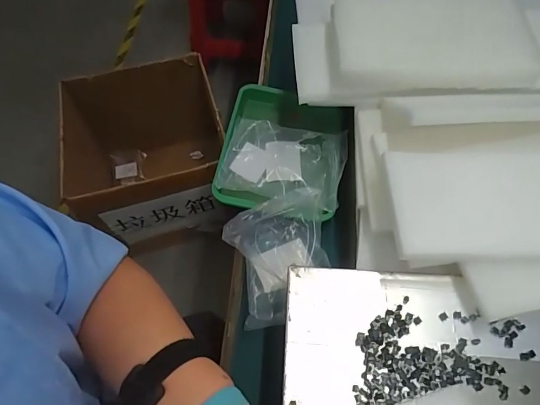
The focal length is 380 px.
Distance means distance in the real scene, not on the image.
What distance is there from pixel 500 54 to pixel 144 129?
114.8cm

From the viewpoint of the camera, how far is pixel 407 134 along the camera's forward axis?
463 millimetres

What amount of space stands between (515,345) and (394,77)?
13.07 inches

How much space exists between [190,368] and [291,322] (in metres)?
0.112

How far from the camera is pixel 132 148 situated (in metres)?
1.418

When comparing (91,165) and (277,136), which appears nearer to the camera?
(277,136)

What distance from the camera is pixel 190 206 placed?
1.085 metres

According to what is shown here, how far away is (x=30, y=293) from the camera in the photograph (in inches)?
10.59

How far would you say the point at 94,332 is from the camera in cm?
32.7

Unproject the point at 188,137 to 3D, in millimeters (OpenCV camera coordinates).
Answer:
(-291, -235, 1401)

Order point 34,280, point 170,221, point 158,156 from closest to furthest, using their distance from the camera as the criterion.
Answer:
1. point 34,280
2. point 170,221
3. point 158,156

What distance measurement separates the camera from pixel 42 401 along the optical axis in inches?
9.43

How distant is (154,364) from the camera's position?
0.305 meters

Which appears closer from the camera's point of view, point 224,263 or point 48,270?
point 48,270

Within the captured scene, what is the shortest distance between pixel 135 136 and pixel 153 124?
8.6 cm

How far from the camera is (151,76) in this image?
4.069 ft

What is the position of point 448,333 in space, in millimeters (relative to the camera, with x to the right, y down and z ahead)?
(174, 128, 362)

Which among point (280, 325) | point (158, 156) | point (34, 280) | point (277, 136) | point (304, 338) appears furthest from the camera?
point (158, 156)

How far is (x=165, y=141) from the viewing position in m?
1.409

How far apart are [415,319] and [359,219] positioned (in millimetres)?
127

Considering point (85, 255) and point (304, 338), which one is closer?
point (85, 255)

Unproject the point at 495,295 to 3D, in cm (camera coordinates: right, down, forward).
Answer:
(21.4, 8.9, 35.3)

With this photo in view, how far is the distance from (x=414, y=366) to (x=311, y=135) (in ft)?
1.114
